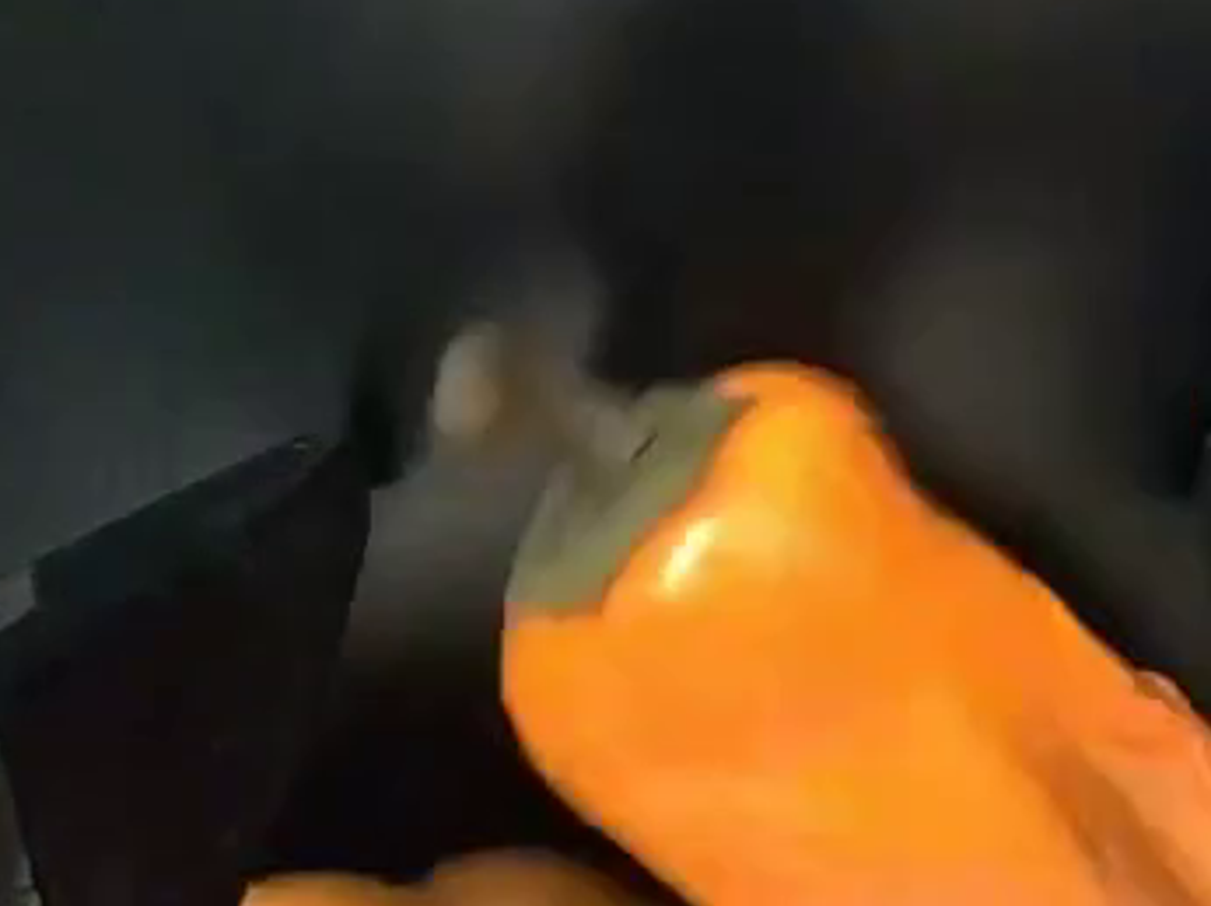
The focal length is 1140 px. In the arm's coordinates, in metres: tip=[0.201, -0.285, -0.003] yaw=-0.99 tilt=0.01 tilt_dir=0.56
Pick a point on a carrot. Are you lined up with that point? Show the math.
Carrot: pixel (862, 666)
Where the gripper would land: (799, 488)
Offset right in the picture ≈ 0.004 m
Offset up in the picture ≈ -0.004 m
Picture right, in the arm's axes = (cos(yaw), sin(yaw)) = (cos(-0.99), sin(-0.99)) = (0.549, -0.836)
Picture up, in the arm's axes = (-sin(yaw), cos(yaw)) = (0.836, 0.549)
Move = offset right × picture right + offset up × picture up = 0.004 × (0.549, -0.836) + (-0.004) × (0.836, 0.549) = (-0.001, -0.006) m
Target = tip + move = (0.201, -0.285) + (-0.001, -0.006) = (0.200, -0.291) m
Length of the move = √((-0.001)² + (-0.006)²) = 0.006 m
Lined up (within 0.02 m)? 0.006 < 0.02, so yes
